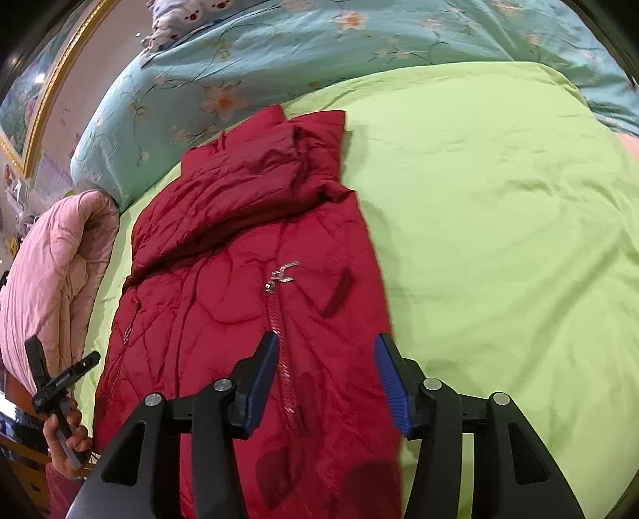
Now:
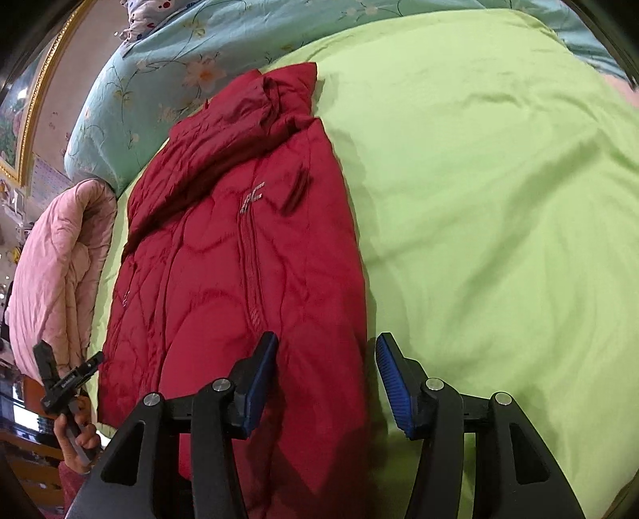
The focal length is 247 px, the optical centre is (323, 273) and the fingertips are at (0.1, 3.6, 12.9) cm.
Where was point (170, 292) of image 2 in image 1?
[183, 354]
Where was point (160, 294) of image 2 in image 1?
[171, 350]
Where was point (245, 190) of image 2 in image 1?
[270, 260]
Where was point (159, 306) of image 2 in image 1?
[169, 364]
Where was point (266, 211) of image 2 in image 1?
[298, 301]
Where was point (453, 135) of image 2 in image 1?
[489, 234]
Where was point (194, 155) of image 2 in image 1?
[212, 204]
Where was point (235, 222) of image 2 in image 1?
[260, 298]
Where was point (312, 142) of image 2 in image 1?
[348, 224]
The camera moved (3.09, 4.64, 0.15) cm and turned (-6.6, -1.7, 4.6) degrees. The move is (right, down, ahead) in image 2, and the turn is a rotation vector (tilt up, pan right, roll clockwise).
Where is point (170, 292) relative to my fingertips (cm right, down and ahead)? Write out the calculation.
Same point in image 1: (183, 354)
Lens distortion: too large to triangulate
Depth ~ 21.4 cm
Right of the camera ~ -15.5 cm
Down from the camera ~ 1.8 cm
From the fingertips = (right, down, depth) - fingertips = (-15.5, 1.8, 21.4) - (0.1, 3.6, 12.9) = (-15.6, -1.8, 8.5) cm
Is that point where the fingertips would close? no
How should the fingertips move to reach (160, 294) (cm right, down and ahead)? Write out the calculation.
Same point in image 1: (171, 350)
Lens distortion: too large to triangulate
Depth ~ 23.1 cm
Right of the camera ~ -18.2 cm
Down from the camera ~ 2.2 cm
From the fingertips = (right, down, depth) - fingertips = (-18.2, 2.2, 23.1) - (0.1, 3.6, 12.9) = (-18.3, -1.4, 10.2) cm
Is that point where the fingertips would close? no
